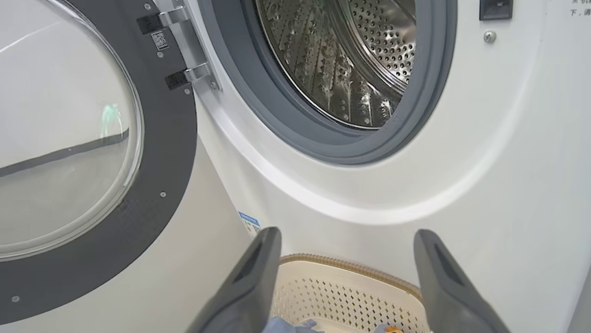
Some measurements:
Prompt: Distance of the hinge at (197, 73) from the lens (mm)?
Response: ~481 mm

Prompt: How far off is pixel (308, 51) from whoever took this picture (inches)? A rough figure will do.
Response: ~21 in

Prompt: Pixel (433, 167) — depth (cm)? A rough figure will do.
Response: ~31 cm

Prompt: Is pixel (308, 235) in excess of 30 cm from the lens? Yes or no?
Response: Yes

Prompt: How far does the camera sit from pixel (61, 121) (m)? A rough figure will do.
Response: ~0.45 m

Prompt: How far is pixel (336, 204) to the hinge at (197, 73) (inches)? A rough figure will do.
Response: ~10 in

